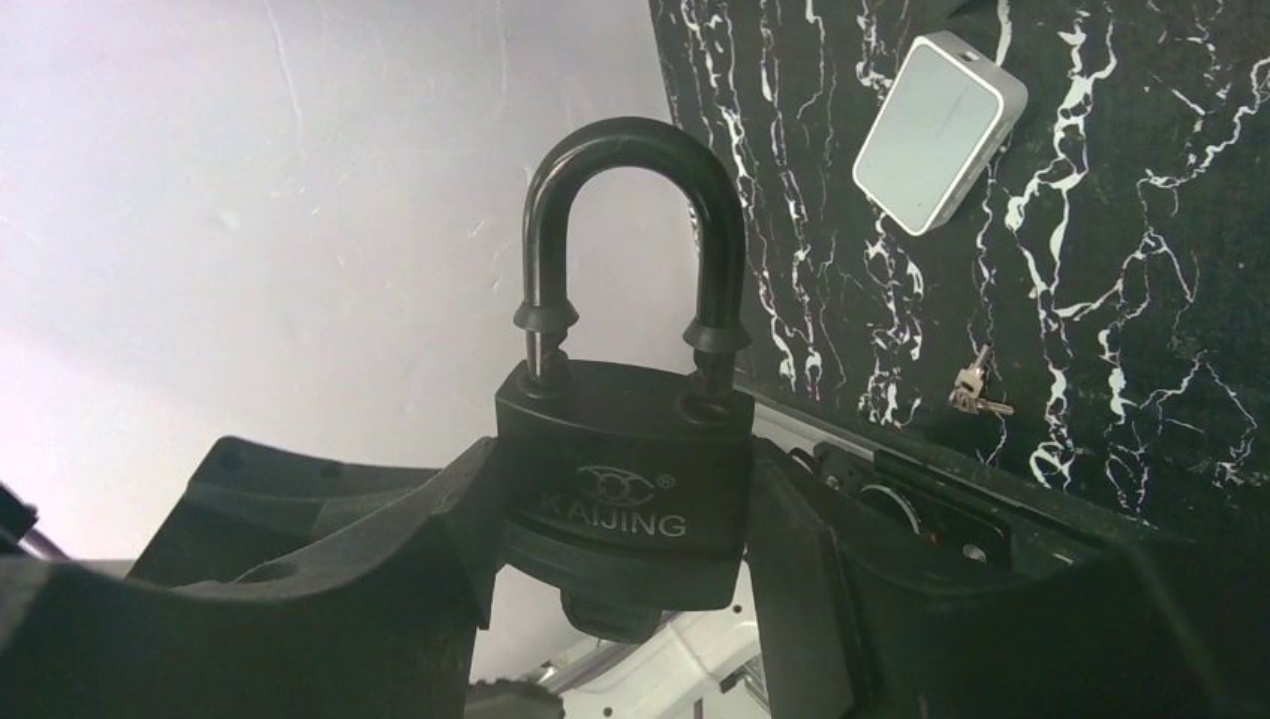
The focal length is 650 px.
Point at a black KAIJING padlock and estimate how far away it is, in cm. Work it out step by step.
Position in the image: (623, 438)
Edge pixels: (506, 379), (731, 379)
Size in pixels = 731 - 506 = 225 px
True size ≈ 4.7 cm
Distance from the camera = focal length × true size / size in pixels = 650 × 4.7 / 225 = 13.6 cm
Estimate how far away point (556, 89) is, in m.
0.653
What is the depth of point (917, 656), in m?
0.059
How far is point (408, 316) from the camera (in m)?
0.636
